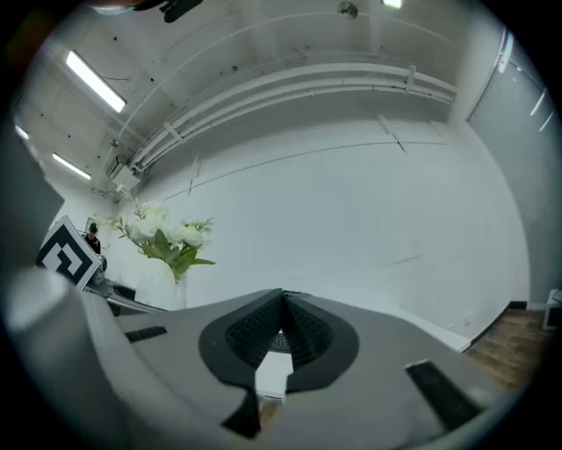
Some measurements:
What's the depth of the surface at (219,245) in this frame, in feet? Answer: 4.3ft
How far is the surface at (219,185) from me, looking through this camera, in feet? Answer: 5.2ft
Is it the surface at (185,159) or the surface at (274,224) that's farther from the camera? Answer: the surface at (185,159)
depth of the surface at (380,236)
[feet] Answer: 3.0ft
the depth at the surface at (238,104), in feet? Answer: 4.4ft
Kindly provide the distance between the surface at (380,236) and the surface at (238,104). [feet] Answer: 7.2ft
What's the distance from my viewpoint to the surface at (229,199), in feet? Answer: 4.8ft
